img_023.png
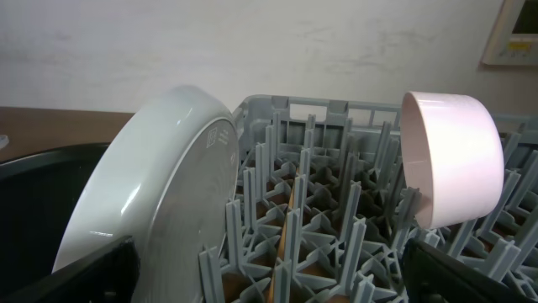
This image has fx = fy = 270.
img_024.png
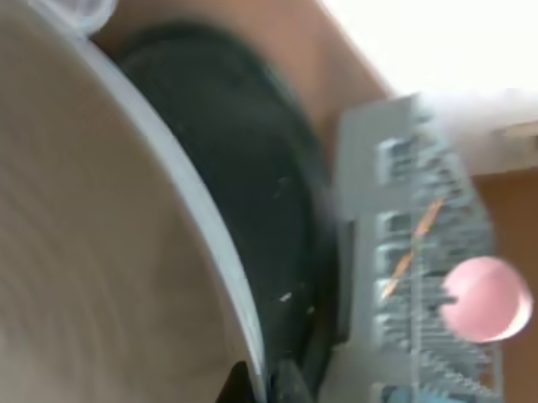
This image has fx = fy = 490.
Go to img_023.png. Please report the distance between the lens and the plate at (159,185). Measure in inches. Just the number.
4
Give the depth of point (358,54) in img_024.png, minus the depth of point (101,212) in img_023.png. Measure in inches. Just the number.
24
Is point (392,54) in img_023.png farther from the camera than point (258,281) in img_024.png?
yes
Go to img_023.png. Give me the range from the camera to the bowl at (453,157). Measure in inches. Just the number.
7
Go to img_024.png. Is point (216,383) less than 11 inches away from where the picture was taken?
yes
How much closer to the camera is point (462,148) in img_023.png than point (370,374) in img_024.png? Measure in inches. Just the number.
12
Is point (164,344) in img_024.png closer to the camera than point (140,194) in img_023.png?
no
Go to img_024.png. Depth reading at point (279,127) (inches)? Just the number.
19
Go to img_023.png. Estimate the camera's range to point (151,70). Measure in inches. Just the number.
24
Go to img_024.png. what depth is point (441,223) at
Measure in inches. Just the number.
31
